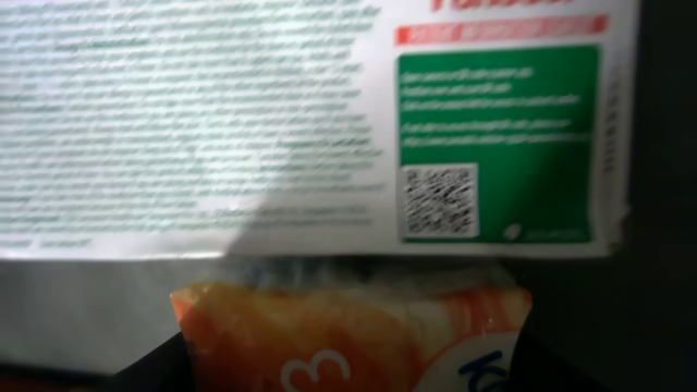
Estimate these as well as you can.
Looking through the camera, the white box at (305, 120) is about 7.7 centimeters away.
In the real scene, the surface at (457, 94) and the orange packet at (349, 338) are separated by 5.3 centimeters, point to point.
Between the surface at (115, 155) and the orange packet at (349, 338), the one lying at greater depth is the surface at (115, 155).
The distance between the lens and the surface at (622, 218) is 7.9 centimeters.
The surface at (457, 94) is at a depth of 7.3 centimeters.
From where the picture was taken, the surface at (437, 148) is about 7.6 centimeters away.
In camera coordinates, the surface at (613, 21) has a depth of 6.8 centimeters.
From the lens, the surface at (485, 241) is about 8.0 centimeters away.
